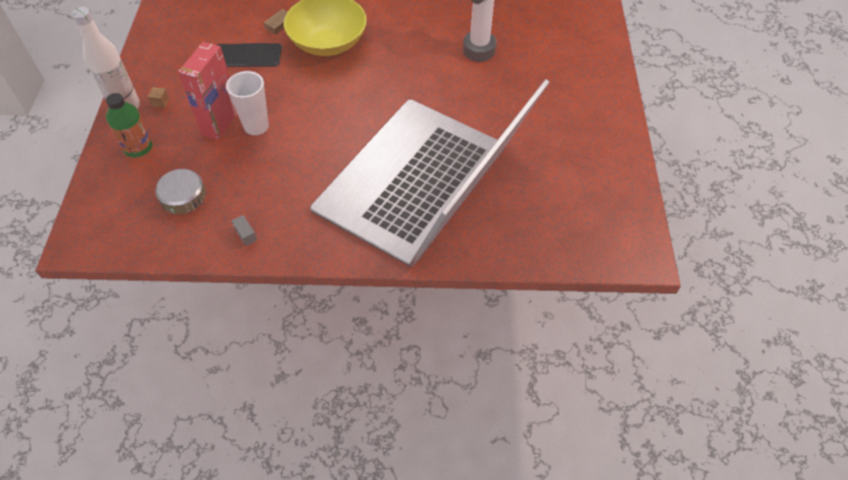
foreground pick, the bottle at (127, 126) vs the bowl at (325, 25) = The bottle
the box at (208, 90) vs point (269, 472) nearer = The box at (208, 90)
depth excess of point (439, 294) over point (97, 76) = 55 centimeters
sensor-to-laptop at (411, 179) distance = 133 centimeters
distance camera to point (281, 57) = 154 centimeters
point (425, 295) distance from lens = 190 centimeters
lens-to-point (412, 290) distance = 191 centimeters
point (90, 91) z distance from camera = 232 centimeters
